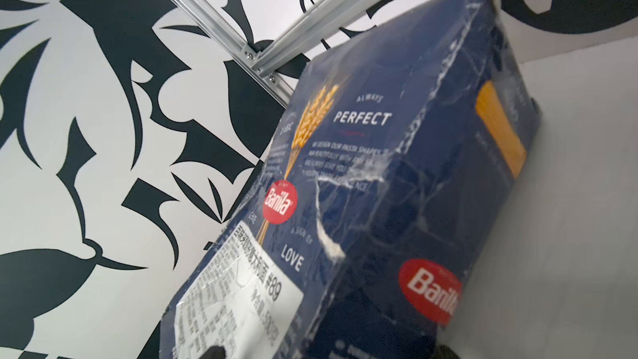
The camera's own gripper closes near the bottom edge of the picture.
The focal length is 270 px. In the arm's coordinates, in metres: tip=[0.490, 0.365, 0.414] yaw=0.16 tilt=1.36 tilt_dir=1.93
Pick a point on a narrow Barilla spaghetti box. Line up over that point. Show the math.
Narrow Barilla spaghetti box: at (346, 267)
Spot straight below the gripper: (329, 357)
Gap right in the image: about 0.030 m
Gap up in the image: about 0.008 m
Image right, in the arm's axes = (cos(yaw), sin(yaw)) = (cos(0.16), sin(0.16)) = (0.987, 0.159)
Image up, in the arm's axes = (-sin(yaw), cos(yaw)) = (-0.159, 0.987)
Move = gap right * image right + gap up * image up = 0.030 * (0.987, 0.159) + 0.008 * (-0.159, 0.987) = (0.028, 0.013) m
Goal = tip + move = (0.490, 0.365) + (0.028, 0.013) = (0.518, 0.378) m
Length of the move = sqrt(0.028^2 + 0.013^2) = 0.031 m
Lined up before the move (within 0.02 m)? 0.031 >= 0.02, so no
